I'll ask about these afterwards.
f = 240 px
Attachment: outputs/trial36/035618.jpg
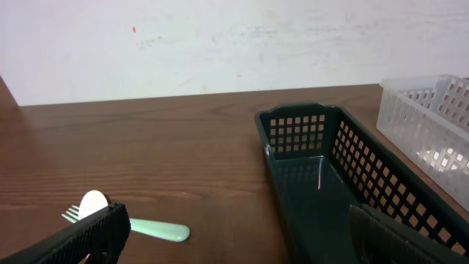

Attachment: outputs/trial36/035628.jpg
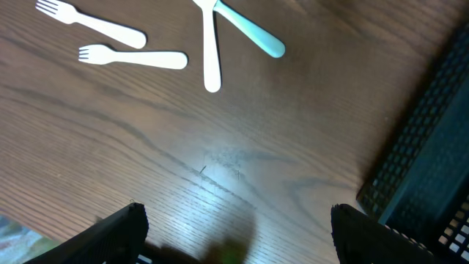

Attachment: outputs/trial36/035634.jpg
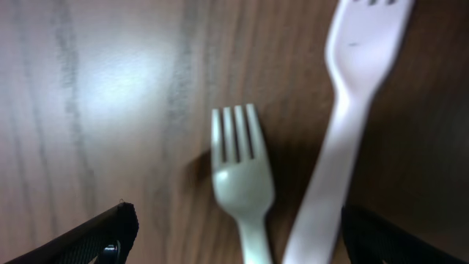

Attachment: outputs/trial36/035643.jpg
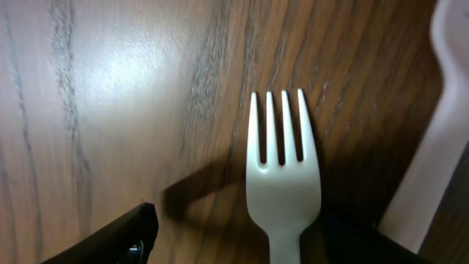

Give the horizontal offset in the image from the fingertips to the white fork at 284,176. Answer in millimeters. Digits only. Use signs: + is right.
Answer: 18
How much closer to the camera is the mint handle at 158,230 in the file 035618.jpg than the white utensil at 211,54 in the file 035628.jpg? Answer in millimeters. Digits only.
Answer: 42
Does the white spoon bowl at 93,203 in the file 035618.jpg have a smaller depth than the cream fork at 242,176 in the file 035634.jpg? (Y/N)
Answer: N
